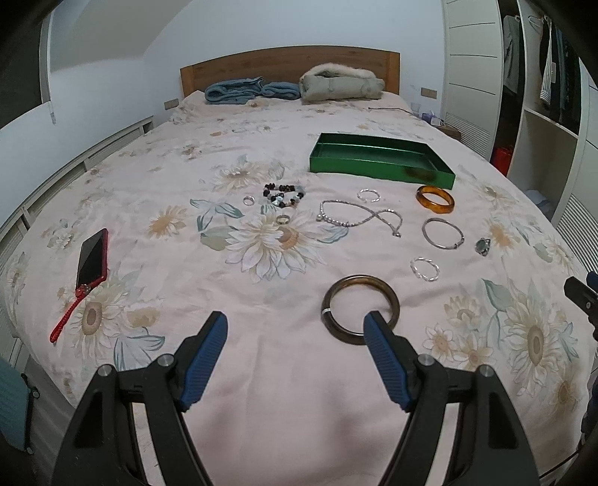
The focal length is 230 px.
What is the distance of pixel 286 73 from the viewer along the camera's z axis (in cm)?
143.3

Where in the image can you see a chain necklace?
(358, 217)

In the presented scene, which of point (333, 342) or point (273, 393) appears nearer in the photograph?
point (273, 393)

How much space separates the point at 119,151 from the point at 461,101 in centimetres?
241.5

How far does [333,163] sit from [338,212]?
138mm

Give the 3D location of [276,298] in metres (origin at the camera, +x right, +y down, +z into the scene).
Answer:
(-0.019, 0.047, 0.226)

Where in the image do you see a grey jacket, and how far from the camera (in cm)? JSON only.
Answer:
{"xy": [342, 84], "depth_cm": 112.1}

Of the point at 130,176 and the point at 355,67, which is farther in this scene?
the point at 355,67

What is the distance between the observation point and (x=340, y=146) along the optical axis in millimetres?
559

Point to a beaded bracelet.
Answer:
(284,195)

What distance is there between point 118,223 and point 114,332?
272 mm

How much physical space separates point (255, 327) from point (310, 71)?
1.669 m

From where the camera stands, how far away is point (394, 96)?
125.2 cm

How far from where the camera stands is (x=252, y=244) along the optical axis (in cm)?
27.9

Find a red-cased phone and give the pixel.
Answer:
[92,258]

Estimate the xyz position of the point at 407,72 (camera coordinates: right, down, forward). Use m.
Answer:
(0.950, -1.525, 1.326)

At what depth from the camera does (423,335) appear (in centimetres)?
18.3

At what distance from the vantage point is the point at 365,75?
1145 mm

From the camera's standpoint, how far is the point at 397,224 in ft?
0.996

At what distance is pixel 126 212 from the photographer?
1.255ft

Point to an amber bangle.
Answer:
[435,200]

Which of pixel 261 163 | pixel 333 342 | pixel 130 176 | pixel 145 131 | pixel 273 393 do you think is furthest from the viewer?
pixel 145 131

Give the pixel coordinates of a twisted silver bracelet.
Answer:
[424,268]
